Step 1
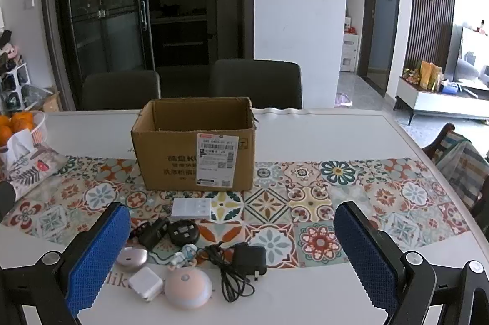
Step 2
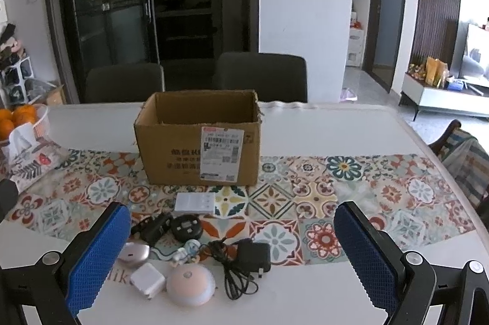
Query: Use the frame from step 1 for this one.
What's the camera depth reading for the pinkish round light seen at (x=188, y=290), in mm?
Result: 313mm
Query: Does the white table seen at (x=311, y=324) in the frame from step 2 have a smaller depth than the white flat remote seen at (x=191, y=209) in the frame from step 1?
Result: yes
